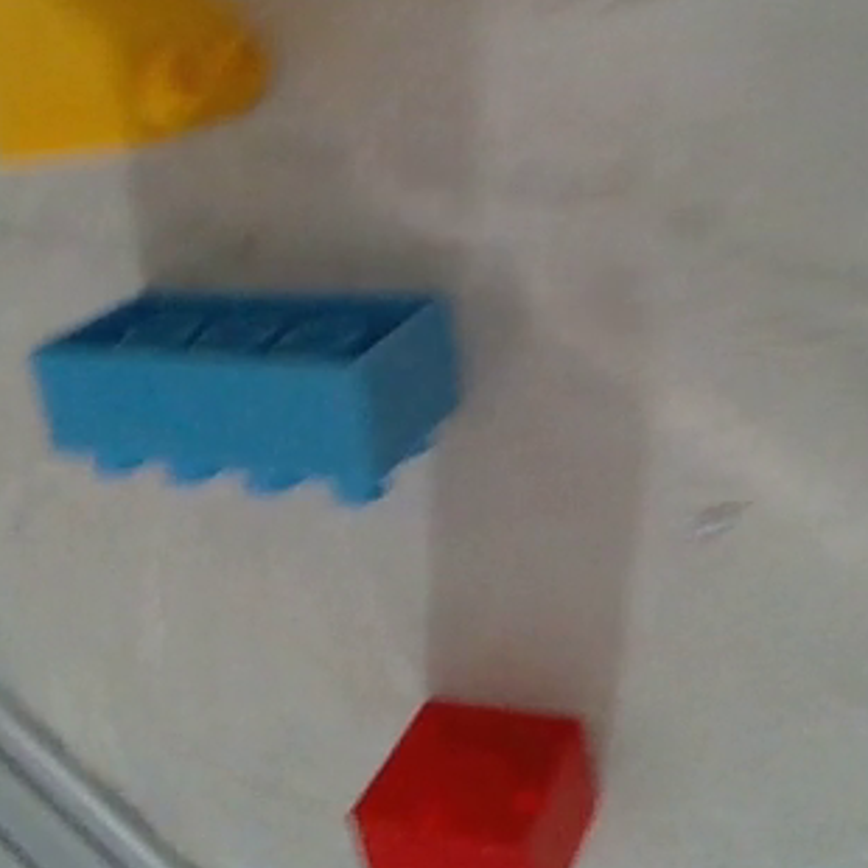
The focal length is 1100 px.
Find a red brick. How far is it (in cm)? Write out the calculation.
Pixel: (471, 819)
Edge pixels: (368, 785), (582, 840)
Span in the image = √((582 - 368)² + (840 - 785)²) = 221 px
Real span ≈ 3.8 cm
Distance from the camera = focal length · real span / span in the image = 1100 · 3.8 / 221 = 18.9 cm
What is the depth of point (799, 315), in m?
0.153
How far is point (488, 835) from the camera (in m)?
0.172
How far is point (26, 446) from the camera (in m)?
0.238
